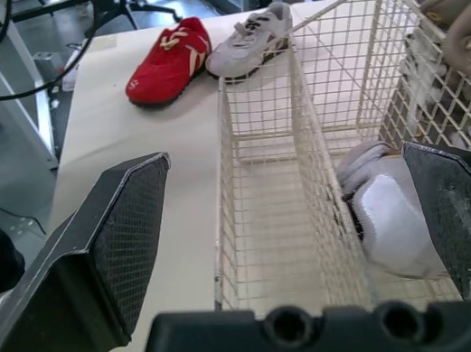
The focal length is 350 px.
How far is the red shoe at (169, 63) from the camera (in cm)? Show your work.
True size ~ 7.5 cm
Edge pixels: (150, 50), (192, 79)
Size in the image = sqrt((192 - 150)**2 + (79 - 50)**2) = 51 px
Distance = focal length * true size / size in the image = 350 * 7.5 / 51 = 51.5 cm
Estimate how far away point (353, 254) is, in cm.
15.5
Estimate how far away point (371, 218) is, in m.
0.150
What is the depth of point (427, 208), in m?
0.092
